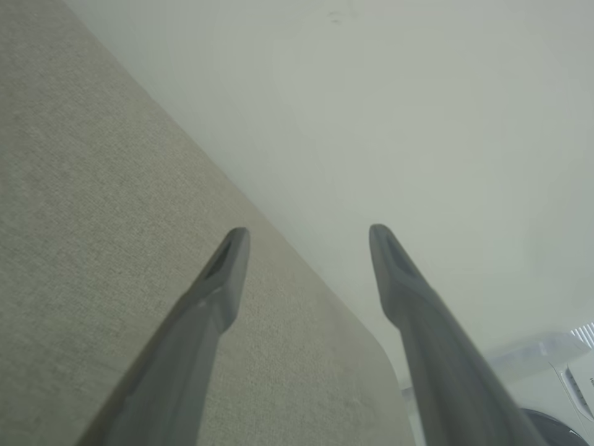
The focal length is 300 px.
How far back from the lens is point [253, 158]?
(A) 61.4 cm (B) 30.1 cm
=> (A) 61.4 cm
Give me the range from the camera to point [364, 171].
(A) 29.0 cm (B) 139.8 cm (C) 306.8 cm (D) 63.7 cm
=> (D) 63.7 cm
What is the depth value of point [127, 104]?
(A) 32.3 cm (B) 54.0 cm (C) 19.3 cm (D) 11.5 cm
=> (A) 32.3 cm
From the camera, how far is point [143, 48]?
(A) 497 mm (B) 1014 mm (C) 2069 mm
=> (A) 497 mm
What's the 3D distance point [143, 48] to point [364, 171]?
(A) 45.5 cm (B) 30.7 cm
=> (A) 45.5 cm
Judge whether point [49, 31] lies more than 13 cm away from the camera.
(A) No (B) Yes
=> (B) Yes
